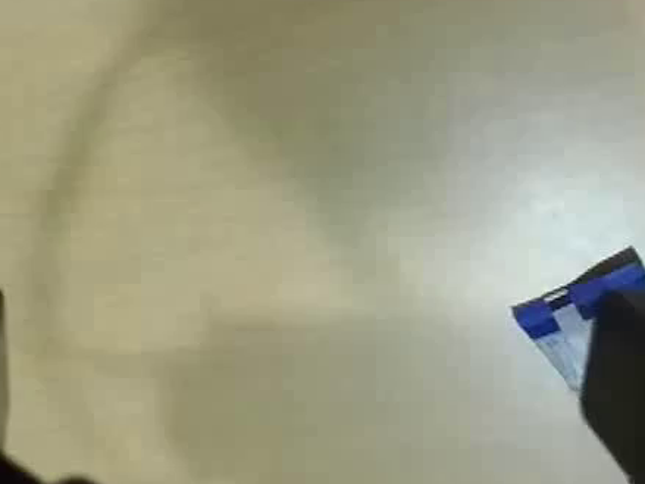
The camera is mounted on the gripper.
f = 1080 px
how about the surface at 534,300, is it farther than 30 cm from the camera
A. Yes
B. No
A. Yes
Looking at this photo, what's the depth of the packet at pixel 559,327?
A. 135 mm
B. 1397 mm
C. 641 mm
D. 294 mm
C. 641 mm
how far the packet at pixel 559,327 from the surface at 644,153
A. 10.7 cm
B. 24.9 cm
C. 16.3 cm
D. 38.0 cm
A. 10.7 cm
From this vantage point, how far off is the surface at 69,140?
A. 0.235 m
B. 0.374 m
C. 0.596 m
C. 0.596 m
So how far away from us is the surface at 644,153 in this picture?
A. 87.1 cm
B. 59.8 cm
B. 59.8 cm
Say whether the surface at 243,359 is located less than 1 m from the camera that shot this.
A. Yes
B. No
A. Yes
